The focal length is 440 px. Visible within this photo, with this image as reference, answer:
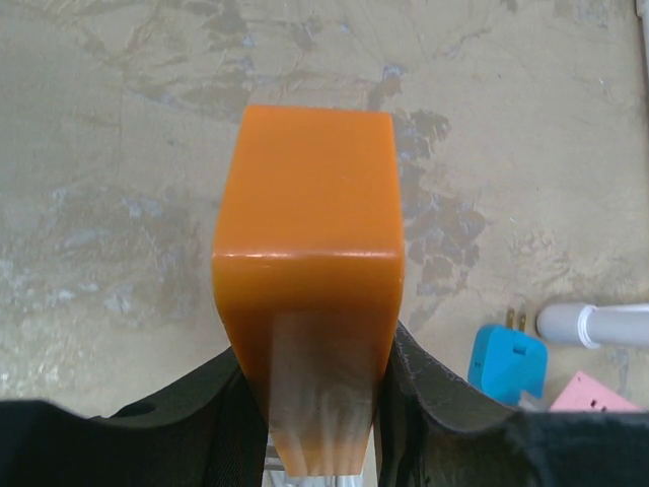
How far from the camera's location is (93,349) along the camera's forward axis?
239 mm

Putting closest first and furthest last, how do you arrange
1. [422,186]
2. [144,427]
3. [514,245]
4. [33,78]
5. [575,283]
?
[144,427] < [33,78] < [422,186] < [514,245] < [575,283]

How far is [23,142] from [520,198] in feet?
1.161

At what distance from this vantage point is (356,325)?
7.6 cm

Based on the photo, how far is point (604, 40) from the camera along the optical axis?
441mm

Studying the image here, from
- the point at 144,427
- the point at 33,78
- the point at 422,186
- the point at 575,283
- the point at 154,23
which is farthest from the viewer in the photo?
the point at 575,283

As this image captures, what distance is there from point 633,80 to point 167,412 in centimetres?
56.5

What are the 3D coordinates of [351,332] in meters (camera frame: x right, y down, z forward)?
(0.005, 0.016, 0.077)

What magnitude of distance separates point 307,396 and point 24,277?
0.198 metres

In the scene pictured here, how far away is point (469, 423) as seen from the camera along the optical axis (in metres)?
0.064

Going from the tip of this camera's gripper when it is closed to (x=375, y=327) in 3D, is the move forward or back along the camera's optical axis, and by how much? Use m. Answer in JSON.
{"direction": "back", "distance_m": 0.072}

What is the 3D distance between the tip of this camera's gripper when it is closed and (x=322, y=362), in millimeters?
61

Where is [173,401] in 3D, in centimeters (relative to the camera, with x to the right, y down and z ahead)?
(-2.8, 2.9, 8.2)

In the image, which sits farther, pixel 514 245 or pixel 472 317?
pixel 514 245

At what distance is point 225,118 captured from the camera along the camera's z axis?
279mm

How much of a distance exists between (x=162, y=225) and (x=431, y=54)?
0.811 feet

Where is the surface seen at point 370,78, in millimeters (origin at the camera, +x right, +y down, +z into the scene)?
(35, -123, 324)

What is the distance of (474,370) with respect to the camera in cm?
32.3

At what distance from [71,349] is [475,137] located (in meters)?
0.319

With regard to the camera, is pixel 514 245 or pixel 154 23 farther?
pixel 514 245

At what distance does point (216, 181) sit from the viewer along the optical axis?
0.896 feet

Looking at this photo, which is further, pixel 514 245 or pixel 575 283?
pixel 575 283

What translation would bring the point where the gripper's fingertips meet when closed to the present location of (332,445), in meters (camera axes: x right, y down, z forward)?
(0.000, 0.038, -0.012)

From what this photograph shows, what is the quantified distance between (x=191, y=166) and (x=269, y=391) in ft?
0.650

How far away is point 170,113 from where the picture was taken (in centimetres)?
26.7

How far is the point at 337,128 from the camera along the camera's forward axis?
3.34 inches

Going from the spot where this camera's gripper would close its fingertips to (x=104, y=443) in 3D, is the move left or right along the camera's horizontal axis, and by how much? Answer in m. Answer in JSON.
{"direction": "left", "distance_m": 0.025}
